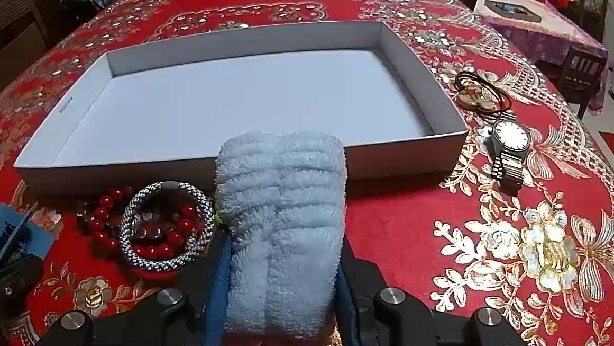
Pushing it toward the image centre, which direction does the wristwatch near column 509, row 139 go: right or left? Return JSON.
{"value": "left"}
If the camera had to face the wristwatch near column 509, row 139 squarely, which way would it rotate, left or right? Return JSON.
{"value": "right"}
